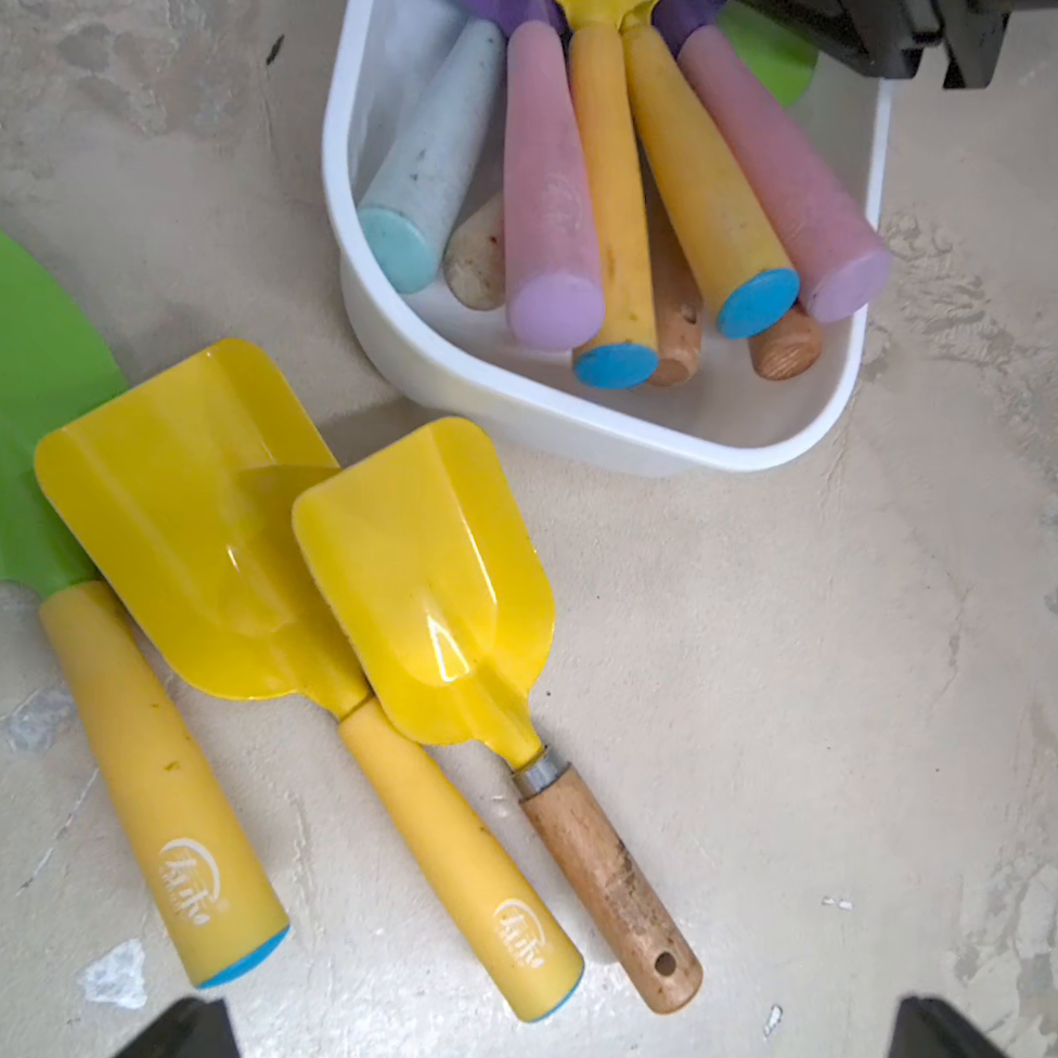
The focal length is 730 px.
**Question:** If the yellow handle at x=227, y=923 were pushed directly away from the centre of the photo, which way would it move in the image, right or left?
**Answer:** Left.

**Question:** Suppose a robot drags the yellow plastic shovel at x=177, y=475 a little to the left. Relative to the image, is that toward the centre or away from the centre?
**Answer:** Away from the centre.

